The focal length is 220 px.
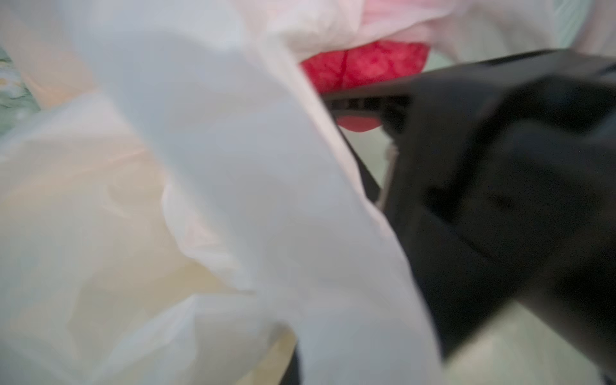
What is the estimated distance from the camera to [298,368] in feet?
0.227

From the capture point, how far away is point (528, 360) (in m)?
0.185

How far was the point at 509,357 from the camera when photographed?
0.182m

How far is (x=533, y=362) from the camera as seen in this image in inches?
7.29

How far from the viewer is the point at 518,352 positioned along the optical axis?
0.608 feet
